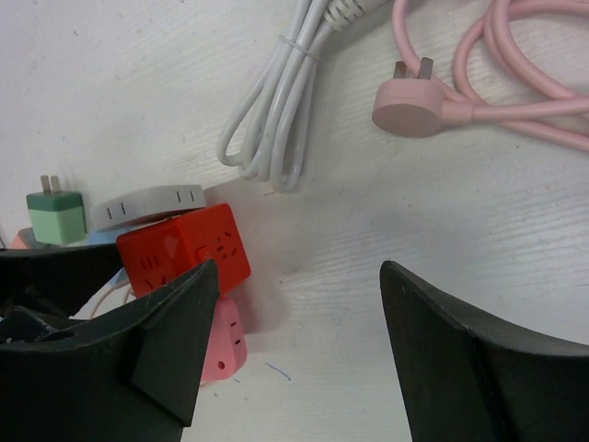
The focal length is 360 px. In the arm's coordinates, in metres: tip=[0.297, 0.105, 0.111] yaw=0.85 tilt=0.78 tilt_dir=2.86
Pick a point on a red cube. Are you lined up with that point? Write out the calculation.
Red cube: pixel (184, 244)
Going straight down, the gripper lands at: (358, 228)
Gap right in the picture ≈ -0.093 m
Gap up in the picture ≈ -0.007 m
Picture right, in the arm's axes = (cos(yaw), sin(yaw)) = (cos(0.85), sin(0.85)) = (0.660, 0.751)
Picture up, in the arm's axes = (-sin(yaw), cos(yaw)) = (-0.751, 0.660)
Move = gap right × picture right + gap up × picture up = -0.093 × (0.660, 0.751) + (-0.007) × (-0.751, 0.660) = (-0.056, -0.074) m
Target = tip + move = (0.297, 0.105) + (-0.056, -0.074) = (0.241, 0.031) m
Distance to move = √((-0.056)² + (-0.074)²) = 0.093 m
Lined up (within 0.02 m)? 0.093 ≥ 0.02, so no
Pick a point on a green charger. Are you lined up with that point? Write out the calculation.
Green charger: pixel (55, 212)
Going straight down, the gripper lands at: (358, 228)
Gap right in the picture ≈ -0.257 m
Gap up in the picture ≈ 0.000 m
Picture right, in the arm's axes = (cos(yaw), sin(yaw)) = (cos(0.85), sin(0.85)) = (0.660, 0.751)
Picture up, in the arm's axes = (-sin(yaw), cos(yaw)) = (-0.751, 0.660)
Move = gap right × picture right + gap up × picture up = -0.257 × (0.660, 0.751) + 0.000 × (-0.751, 0.660) = (-0.170, -0.193) m
Target = tip + move = (0.297, 0.105) + (-0.170, -0.193) = (0.127, -0.088) m
Distance to move = √((-0.170)² + (-0.193)²) = 0.257 m
Lined up (within 0.02 m)? 0.257 ≥ 0.02, so no
